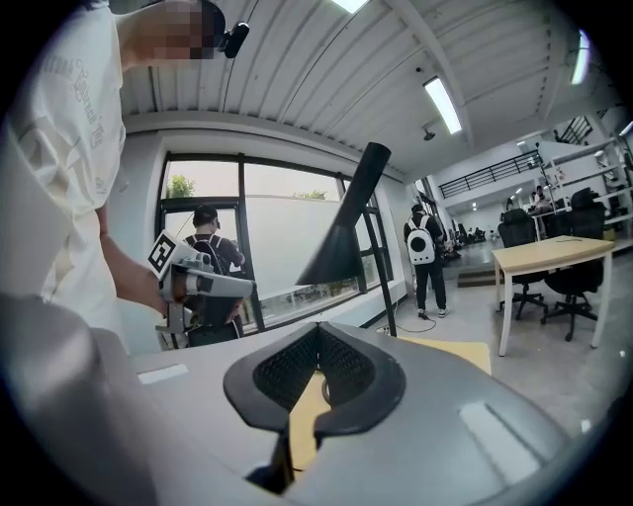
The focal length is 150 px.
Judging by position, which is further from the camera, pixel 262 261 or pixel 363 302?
pixel 363 302

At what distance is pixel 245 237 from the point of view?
1493mm

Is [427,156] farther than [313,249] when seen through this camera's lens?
Yes

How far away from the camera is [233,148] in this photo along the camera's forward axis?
145.9cm

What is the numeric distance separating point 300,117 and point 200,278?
218.3 centimetres

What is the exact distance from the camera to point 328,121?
1637mm

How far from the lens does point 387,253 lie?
9.435ft

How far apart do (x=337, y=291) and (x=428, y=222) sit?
1574 millimetres

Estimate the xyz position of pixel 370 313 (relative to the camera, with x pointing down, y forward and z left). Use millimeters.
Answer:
(910, 1972, -721)

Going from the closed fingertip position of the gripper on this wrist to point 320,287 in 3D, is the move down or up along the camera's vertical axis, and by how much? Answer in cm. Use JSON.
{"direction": "down", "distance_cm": 47.1}

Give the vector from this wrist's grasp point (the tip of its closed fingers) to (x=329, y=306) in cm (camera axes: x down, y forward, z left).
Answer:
(73.0, 186.9, -14.3)

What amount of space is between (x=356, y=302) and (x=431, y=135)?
2.65 metres

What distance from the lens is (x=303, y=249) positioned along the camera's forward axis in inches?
77.63

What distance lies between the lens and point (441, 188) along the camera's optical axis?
15.900 feet

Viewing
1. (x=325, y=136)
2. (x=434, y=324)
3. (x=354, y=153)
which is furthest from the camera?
(x=354, y=153)

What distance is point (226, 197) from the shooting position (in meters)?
1.44

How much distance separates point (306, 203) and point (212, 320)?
2071 mm

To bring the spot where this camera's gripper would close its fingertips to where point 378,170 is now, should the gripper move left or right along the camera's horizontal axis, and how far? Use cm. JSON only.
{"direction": "right", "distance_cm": 10.4}

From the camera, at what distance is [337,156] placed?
2162 millimetres

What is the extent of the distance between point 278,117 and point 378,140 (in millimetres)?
1677

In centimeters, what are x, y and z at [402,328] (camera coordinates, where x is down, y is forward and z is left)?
(101.0, 164.3, -105.5)

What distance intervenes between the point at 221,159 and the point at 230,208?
0.70m

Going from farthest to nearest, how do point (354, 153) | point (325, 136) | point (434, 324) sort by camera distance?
point (354, 153)
point (325, 136)
point (434, 324)

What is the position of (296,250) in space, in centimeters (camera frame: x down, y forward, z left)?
(0.3, 191.5, 30.9)

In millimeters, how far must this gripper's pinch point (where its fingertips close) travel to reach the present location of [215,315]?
187

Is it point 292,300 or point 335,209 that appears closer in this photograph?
point 292,300

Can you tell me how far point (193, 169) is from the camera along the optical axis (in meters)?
1.31
